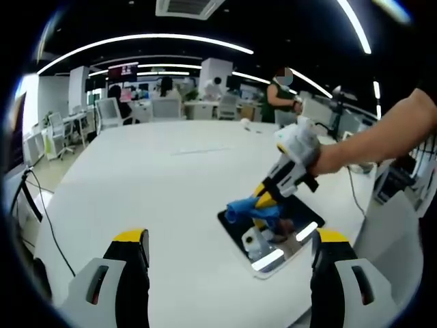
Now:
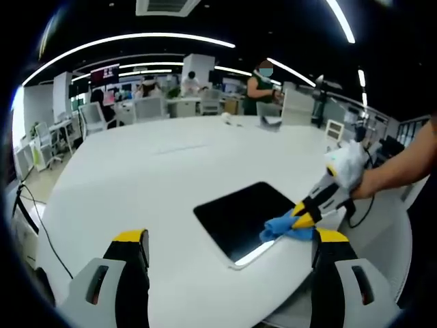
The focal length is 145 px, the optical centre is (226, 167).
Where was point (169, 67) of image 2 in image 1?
[187, 70]
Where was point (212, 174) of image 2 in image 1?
[234, 179]
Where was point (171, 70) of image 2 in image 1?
[188, 73]
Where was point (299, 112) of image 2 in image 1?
[316, 122]
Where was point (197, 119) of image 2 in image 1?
[214, 123]
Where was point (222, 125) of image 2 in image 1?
[241, 130]
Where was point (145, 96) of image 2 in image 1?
[163, 96]
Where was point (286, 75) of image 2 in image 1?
[303, 85]
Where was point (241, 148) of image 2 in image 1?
[262, 155]
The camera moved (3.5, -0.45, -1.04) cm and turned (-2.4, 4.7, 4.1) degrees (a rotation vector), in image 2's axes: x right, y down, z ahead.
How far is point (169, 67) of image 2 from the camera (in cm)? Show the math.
In image 1: (187, 70)
Lens distortion: too large to triangulate
Depth by eye: about 437.3 cm
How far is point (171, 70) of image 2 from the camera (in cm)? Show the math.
In image 1: (188, 73)
Lens distortion: too large to triangulate
Depth by eye: about 448.4 cm
